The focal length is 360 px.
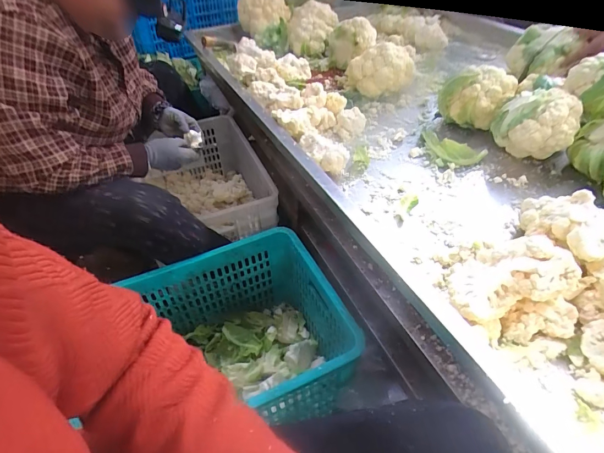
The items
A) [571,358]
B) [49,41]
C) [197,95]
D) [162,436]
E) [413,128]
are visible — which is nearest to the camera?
[162,436]

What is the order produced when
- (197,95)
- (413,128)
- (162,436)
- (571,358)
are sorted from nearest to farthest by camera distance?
(162,436)
(571,358)
(413,128)
(197,95)

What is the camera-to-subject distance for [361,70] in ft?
3.373

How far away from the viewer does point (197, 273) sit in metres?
0.777

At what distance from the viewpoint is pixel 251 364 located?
81.0 centimetres

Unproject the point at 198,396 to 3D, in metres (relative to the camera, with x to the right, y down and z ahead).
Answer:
(-0.079, 0.129, 0.277)

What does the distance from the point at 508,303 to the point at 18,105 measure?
2.701 feet

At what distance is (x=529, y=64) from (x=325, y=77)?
589mm

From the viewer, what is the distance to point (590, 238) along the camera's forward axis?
528mm

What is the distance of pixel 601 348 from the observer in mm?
474

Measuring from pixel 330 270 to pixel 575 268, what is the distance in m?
0.438

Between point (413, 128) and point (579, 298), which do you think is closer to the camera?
point (579, 298)

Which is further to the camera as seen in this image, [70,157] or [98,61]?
[98,61]

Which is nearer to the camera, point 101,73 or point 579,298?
point 579,298

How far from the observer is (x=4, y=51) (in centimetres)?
59.5

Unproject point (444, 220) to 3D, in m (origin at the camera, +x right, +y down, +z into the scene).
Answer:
(0.272, -0.012, 0.695)

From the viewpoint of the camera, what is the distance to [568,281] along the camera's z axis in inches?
18.24

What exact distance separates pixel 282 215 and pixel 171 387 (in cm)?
69.9

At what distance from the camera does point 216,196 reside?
1.110 metres

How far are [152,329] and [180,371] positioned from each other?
0.048 meters

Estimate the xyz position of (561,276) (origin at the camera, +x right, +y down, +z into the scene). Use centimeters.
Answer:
(33.0, 6.3, 46.2)

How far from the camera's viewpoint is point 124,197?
0.668 meters

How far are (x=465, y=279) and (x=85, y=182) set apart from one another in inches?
27.10
